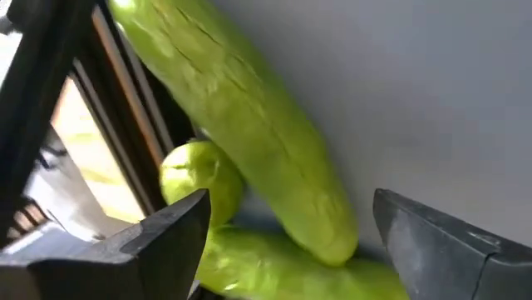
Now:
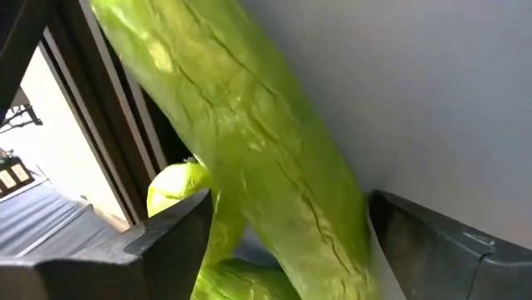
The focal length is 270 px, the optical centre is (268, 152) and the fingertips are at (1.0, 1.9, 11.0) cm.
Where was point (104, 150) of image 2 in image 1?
[118, 142]
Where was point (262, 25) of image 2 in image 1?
[229, 17]
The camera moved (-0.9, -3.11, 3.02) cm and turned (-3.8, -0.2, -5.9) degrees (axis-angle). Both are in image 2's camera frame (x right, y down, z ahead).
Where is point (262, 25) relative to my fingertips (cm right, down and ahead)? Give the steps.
Same point in image 1: (229, 17)
Lens distortion: small
With the camera's turn undone = (229, 17) rotated by (3.8, 0.2, 5.9) degrees = (244, -10)
Disparity in y = -10 − 25 = -35 px
Pixels from centre = -10 − 152 = -162 px
Depth = (focal length × move down − pixels from centre × move ahead) / disparity = (270 × (-3.11) − (-162) × 3.02) / (-35) = (-839.7 − (-489.24)) / (-35) = -350.46 / (-35) = 10.0 cm
Right of the camera = (x − centre x) × depth / focal length = (262 − 268) × 10.0 / 270 = -0.2 cm
Down from the camera = (y − centre y) × depth / focal length = (25 − 152) × 10.0 / 270 = -4.7 cm
From the fingertips = (right, down, depth) − fingertips = (-0.2, -4.7, 10.0) − (1.0, 1.9, 11.0) = (-1.2, -6.6, -1.0) cm
If I closed now, would that point be between the fingertips? no
